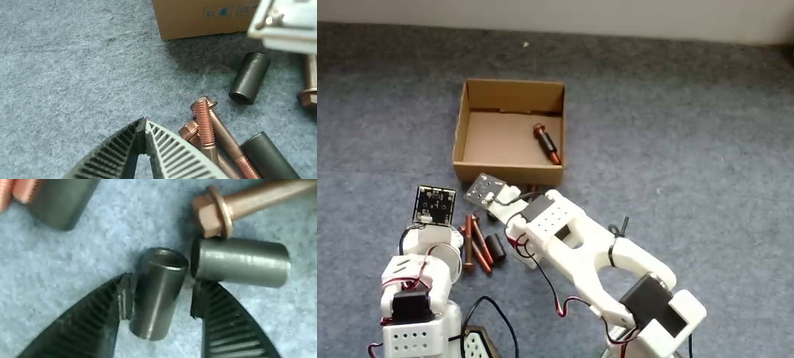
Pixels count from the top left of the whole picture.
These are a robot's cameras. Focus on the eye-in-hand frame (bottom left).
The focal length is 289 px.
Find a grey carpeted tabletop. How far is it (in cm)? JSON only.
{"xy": [134, 220], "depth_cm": 11.6}
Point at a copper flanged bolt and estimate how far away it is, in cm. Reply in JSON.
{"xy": [262, 198], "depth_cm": 10.3}
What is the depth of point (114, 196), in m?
0.113
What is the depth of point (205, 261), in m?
0.107
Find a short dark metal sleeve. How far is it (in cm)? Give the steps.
Pixel: (159, 294)
Opposite edges: (141, 338), (170, 249)
Apparent size = sqrt((170 - 141)^2 + (338 - 249)^2) = 94 px
Actual size: about 3.7 cm
Distance = focal length * actual size / apparent size = 289 * 3.7 / 94 = 11.4 cm
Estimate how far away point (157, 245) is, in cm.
12.0
